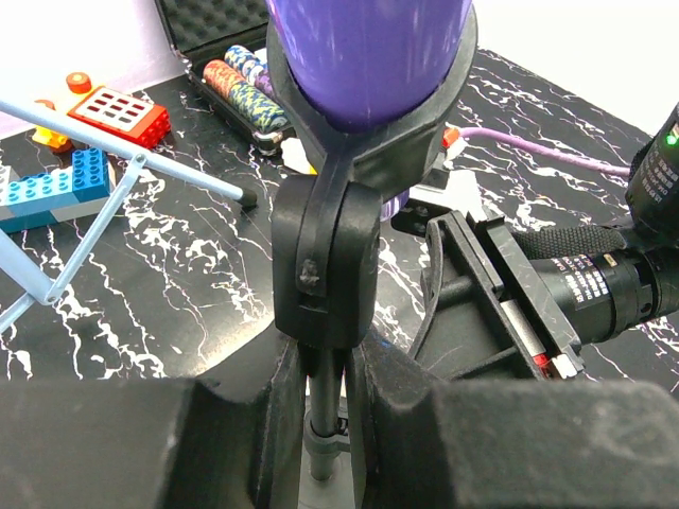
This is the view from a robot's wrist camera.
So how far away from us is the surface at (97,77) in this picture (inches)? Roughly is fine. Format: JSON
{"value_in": 22}

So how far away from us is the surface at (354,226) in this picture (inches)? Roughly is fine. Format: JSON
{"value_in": 3}

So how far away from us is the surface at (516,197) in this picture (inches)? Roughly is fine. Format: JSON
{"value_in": 19}

